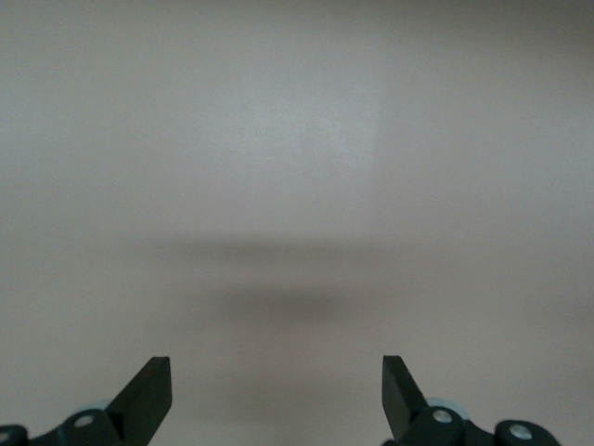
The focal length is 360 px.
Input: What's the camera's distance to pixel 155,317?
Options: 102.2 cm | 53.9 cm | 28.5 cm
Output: 53.9 cm
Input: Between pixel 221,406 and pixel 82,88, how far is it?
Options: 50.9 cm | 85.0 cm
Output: 50.9 cm
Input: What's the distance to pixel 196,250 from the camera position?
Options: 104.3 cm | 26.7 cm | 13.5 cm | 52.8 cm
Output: 52.8 cm
